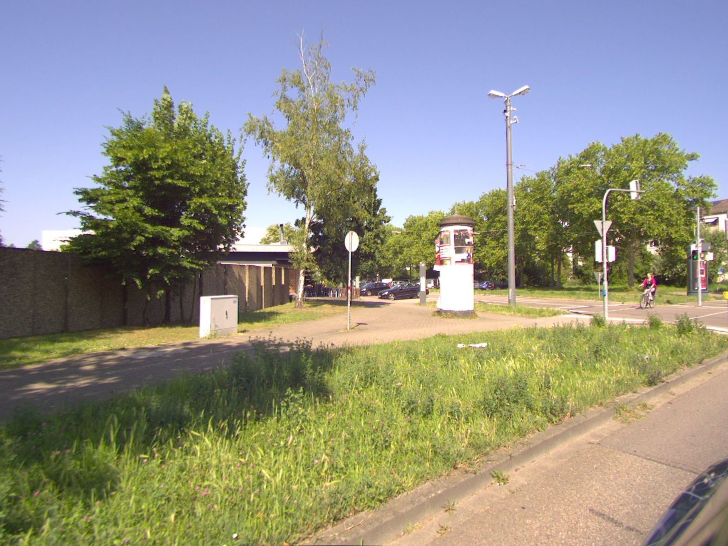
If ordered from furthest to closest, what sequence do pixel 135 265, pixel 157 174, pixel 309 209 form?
1. pixel 309 209
2. pixel 135 265
3. pixel 157 174

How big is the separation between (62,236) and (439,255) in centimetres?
1435

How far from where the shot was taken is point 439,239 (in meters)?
20.3

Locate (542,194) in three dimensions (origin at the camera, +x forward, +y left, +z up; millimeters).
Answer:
(61213, -23411, 9968)

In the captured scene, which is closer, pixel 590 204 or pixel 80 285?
pixel 80 285

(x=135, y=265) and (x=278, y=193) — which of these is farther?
(x=278, y=193)

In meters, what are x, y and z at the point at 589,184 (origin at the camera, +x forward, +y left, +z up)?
(48.73, -23.46, 8.90)

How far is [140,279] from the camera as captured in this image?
13.3 m

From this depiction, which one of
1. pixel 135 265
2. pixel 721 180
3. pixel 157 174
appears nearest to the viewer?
pixel 157 174

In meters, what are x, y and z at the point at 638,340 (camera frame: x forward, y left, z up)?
(9.98, -5.76, -1.36)

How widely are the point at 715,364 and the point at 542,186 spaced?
55637mm

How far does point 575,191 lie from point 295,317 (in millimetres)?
40845

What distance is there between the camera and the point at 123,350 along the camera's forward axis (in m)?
8.83

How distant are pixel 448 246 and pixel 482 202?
64380 mm

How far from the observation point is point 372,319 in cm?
1767

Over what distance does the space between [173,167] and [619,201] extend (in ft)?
146

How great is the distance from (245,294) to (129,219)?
11.2 meters

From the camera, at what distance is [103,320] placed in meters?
14.2

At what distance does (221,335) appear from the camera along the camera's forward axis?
11413mm

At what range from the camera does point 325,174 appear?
21.2 meters

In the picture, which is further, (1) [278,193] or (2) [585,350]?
(1) [278,193]

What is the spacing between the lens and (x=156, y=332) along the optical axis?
12.4 meters

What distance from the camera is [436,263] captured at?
20.3 metres
